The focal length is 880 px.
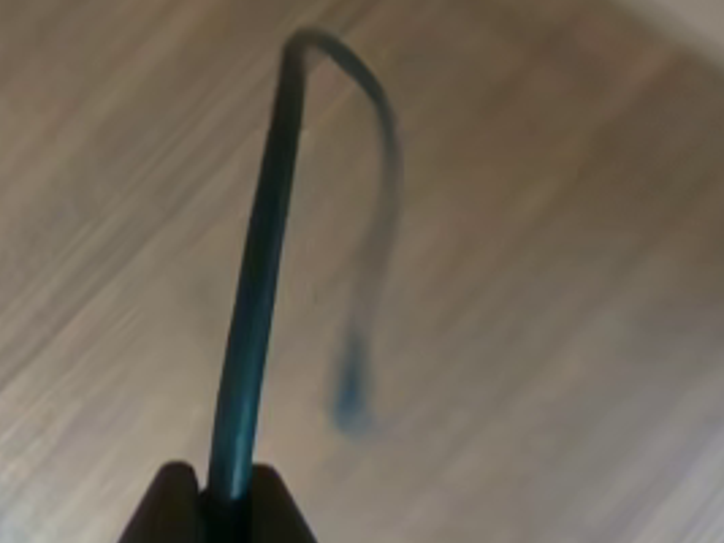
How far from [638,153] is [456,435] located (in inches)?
6.08

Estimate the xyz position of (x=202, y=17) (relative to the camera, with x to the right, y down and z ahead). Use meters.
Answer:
(-0.083, -0.131, 0.440)

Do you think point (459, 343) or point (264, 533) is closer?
point (264, 533)

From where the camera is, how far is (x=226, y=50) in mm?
438

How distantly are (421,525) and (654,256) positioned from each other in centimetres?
15.9

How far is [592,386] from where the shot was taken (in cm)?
41.5

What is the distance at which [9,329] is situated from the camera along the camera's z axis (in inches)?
16.58

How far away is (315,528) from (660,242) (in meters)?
0.20

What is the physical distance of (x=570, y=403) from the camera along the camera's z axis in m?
0.41

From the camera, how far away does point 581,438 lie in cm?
41.2

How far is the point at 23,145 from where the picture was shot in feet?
1.42

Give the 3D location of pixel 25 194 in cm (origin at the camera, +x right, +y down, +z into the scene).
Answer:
(-17.2, -3.9, 43.0)

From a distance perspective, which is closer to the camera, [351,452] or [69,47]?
[351,452]

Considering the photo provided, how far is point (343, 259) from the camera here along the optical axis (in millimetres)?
423

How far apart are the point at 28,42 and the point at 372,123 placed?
7.41 inches

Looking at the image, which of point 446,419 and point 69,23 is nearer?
point 446,419

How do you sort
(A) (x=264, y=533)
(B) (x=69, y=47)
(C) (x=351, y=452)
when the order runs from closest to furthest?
(A) (x=264, y=533)
(C) (x=351, y=452)
(B) (x=69, y=47)

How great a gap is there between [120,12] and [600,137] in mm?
248

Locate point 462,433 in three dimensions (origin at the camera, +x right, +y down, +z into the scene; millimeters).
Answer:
(43, 71, 413)

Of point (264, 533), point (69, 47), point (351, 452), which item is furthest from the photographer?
point (69, 47)

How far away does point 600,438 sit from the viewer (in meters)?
0.41

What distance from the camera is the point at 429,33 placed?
0.44 metres

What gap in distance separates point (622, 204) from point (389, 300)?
0.377 feet
